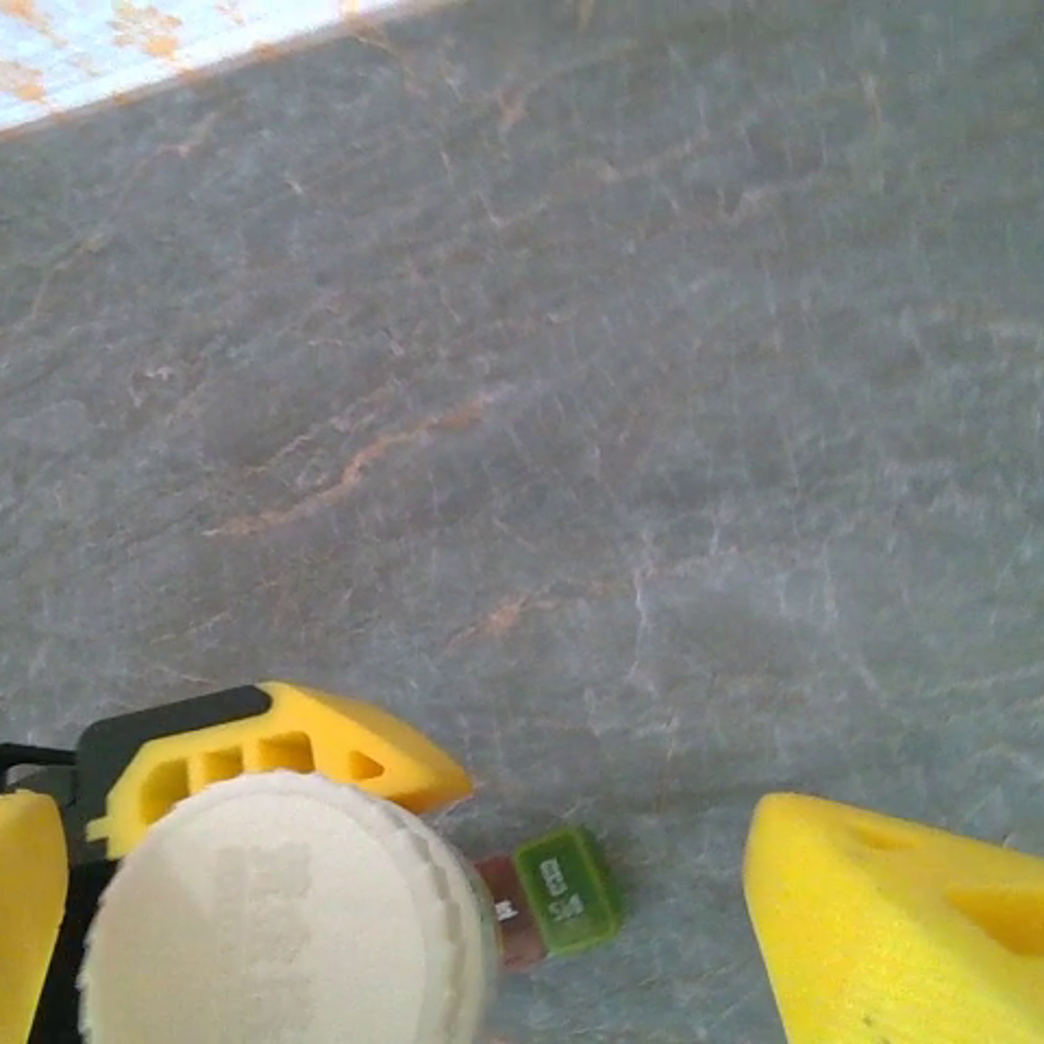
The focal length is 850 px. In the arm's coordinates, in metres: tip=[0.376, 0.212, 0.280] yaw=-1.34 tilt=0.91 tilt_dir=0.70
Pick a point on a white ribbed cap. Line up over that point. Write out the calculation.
White ribbed cap: at (286, 912)
Going straight down, the gripper lands at: (407, 834)
Offset right in the image ≈ -0.013 m
Offset up in the image ≈ -0.008 m
Image right, in the arm's axes = (cos(yaw), sin(yaw)) = (cos(-1.34), sin(-1.34)) = (0.229, -0.973)
Image up, in the arm's axes = (-sin(yaw), cos(yaw)) = (0.973, 0.229)
Move = offset right × image right + offset up × image up = -0.013 × (0.229, -0.973) + (-0.008) × (0.973, 0.229) = (-0.011, 0.011) m
Target = tip + move = (0.376, 0.212) + (-0.011, 0.011) = (0.365, 0.223) m
Length of the move = √((-0.011)² + 0.011²) = 0.016 m
Lined up already (within 0.02 m)? 0.016 < 0.02, so yes
